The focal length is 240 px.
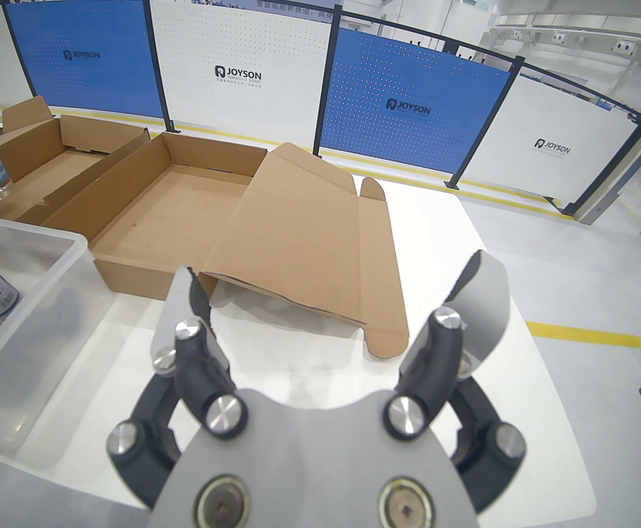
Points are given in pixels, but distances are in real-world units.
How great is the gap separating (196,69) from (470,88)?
7.622 feet

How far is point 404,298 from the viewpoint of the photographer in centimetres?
35.7

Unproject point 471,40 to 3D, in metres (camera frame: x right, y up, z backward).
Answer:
(1.585, 2.236, -2.310)

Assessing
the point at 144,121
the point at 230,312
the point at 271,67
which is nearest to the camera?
the point at 230,312

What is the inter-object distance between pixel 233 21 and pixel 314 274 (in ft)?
7.925

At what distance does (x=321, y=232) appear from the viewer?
37.3cm

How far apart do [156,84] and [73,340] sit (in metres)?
2.781

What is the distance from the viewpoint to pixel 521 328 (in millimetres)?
350

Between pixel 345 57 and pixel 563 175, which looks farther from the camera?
pixel 563 175

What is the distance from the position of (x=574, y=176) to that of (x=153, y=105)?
13.794 feet

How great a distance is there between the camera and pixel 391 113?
6.857ft

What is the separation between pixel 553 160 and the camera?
214.6 centimetres

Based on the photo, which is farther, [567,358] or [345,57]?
[345,57]

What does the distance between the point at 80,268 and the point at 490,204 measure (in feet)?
9.317

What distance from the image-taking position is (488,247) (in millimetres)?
1802

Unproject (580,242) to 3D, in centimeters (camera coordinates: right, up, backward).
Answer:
(243.6, 11.5, -207.5)

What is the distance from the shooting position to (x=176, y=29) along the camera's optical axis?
5.840 ft

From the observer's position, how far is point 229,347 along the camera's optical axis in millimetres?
270

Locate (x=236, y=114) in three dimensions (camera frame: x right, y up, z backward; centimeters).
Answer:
(-78.7, 133.7, -223.4)

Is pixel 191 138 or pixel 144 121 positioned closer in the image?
pixel 191 138

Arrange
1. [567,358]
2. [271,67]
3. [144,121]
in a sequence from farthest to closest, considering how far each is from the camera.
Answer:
[144,121], [271,67], [567,358]

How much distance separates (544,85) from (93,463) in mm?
2969

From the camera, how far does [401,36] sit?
179.2cm
